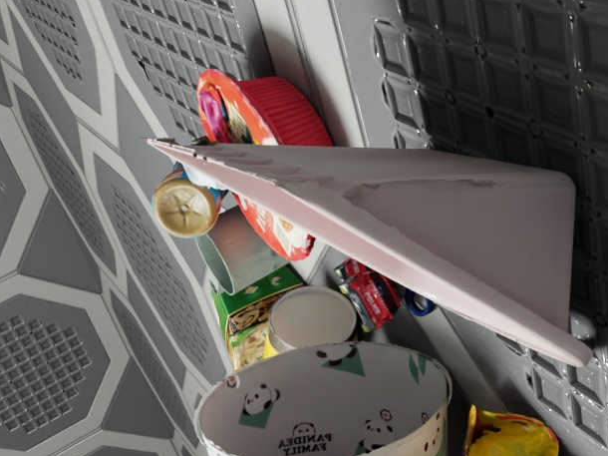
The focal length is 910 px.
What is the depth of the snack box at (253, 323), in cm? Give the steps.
Edge pixels: (218, 316), (305, 282)
Physical size ~ 11.3 cm
Size in pixels = sqrt((305 - 218)**2 + (316 - 282)**2) = 93 px
Depth = focal length * physical size / size in pixels = 910 * 11.3 / 93 = 110.6 cm
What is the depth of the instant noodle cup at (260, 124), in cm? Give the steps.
Edge pixels: (213, 68), (301, 261)
Physical size ~ 19.7 cm
Size in pixels = sqrt((301 - 213)**2 + (261 - 68)**2) = 212 px
Depth = focal length * physical size / size in pixels = 910 * 19.7 / 212 = 84.6 cm
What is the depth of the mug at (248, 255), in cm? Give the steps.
Edge pixels: (222, 211), (276, 270)
Physical size ~ 8.7 cm
Size in pixels = sqrt((276 - 222)**2 + (270 - 211)**2) = 80 px
Depth = focal length * physical size / size in pixels = 910 * 8.7 / 80 = 99.0 cm
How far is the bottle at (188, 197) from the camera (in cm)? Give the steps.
Edge pixels: (156, 187), (216, 222)
Physical size ~ 7.4 cm
Size in pixels = sqrt((216 - 156)**2 + (222 - 187)**2) = 69 px
Depth = focal length * physical size / size in pixels = 910 * 7.4 / 69 = 97.6 cm
